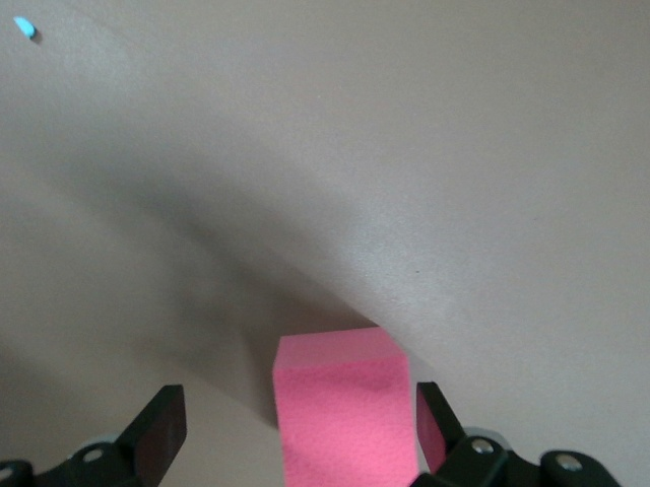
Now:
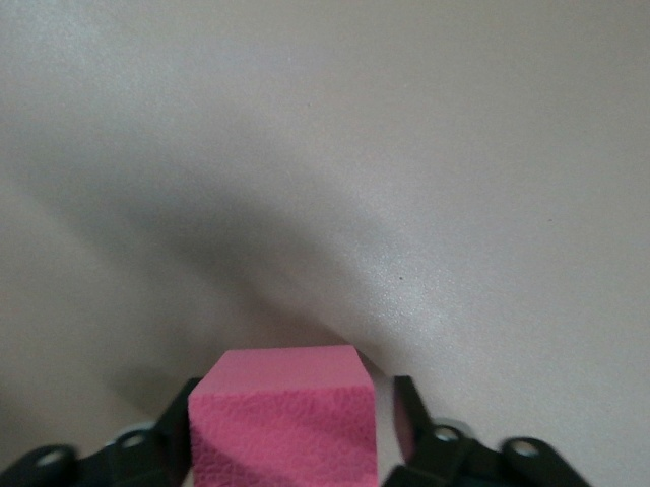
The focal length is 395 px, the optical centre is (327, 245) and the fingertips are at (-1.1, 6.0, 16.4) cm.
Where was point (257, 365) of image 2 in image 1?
[312, 346]
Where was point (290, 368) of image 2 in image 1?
[340, 347]
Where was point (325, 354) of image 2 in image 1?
[362, 335]
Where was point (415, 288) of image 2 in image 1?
[429, 279]
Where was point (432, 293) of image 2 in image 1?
[442, 282]
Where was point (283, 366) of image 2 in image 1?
[332, 345]
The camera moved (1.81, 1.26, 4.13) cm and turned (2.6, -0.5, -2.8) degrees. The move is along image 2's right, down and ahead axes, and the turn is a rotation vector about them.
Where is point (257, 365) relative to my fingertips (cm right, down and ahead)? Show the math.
Same point in image 1: (312, 346)
Lens distortion: small
Corrected for the turn = (312, 346) rotated by (-2.6, 0.5, 2.8) degrees = (310, 365)
Parallax in x = 310 - 257 = 53 px
Pixels from centre = 310 - 327 = -17 px
Depth = (focal length · move right - pixels from centre · move ahead) / parallax = (395 · 1.81 - (-17) · 4.13) / 53 = (714.95 - (-70.21)) / 53 = 785.16 / 53 = 14.8 cm
Right of the camera = (x - centre x) · depth / focal length = (257 - 327) · 14.8 / 395 = -2.6 cm
Down from the camera = (y - centre y) · depth / focal length = (365 - 245) · 14.8 / 395 = 4.5 cm
Offset = (right, down, depth) - fingertips = (-2.6, 4.5, 14.8) - (-1.1, 6.0, 16.4) = (-1.5, -1.5, -1.6) cm
Between the fingers? maybe
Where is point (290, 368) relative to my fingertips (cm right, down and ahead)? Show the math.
Same point in image 1: (340, 347)
Lens distortion: small
Corrected for the turn = (340, 347) rotated by (-2.6, 0.5, 2.8) degrees = (338, 367)
Parallax in x = 338 - 290 = 48 px
Pixels from centre = 338 - 327 = 11 px
Depth = (focal length · move right - pixels from centre · move ahead) / parallax = (395 · 1.81 - 11 · 4.13) / 48 = (714.95 - 45.43) / 48 = 669.52 / 48 = 13.9 cm
Right of the camera = (x - centre x) · depth / focal length = (290 - 327) · 13.9 / 395 = -1.3 cm
Down from the camera = (y - centre y) · depth / focal length = (368 - 245) · 13.9 / 395 = 4.3 cm
Offset = (right, down, depth) - fingertips = (-1.3, 4.3, 13.9) - (-1.1, 6.0, 16.4) = (-0.2, -1.7, -2.5) cm
Between the fingers? no
